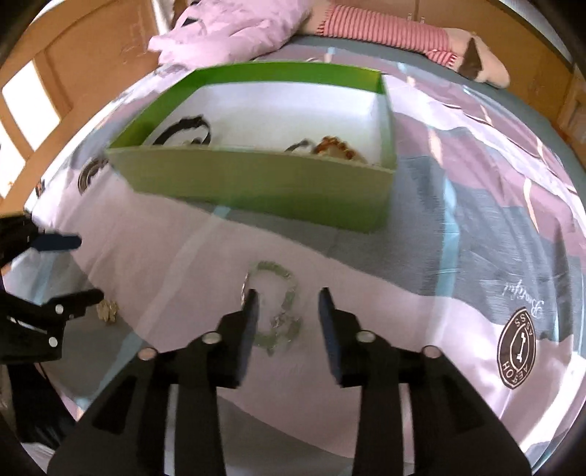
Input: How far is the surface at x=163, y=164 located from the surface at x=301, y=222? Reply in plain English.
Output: Just about 13.1 centimeters.
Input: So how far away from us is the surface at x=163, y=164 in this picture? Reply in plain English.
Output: I'd estimate 16.6 centimeters.
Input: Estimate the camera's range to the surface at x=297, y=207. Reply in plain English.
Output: I'd estimate 17.4 centimeters.
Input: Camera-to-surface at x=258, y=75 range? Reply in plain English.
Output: Approximately 25.4 centimeters.
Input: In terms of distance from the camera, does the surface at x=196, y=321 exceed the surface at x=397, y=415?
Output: yep
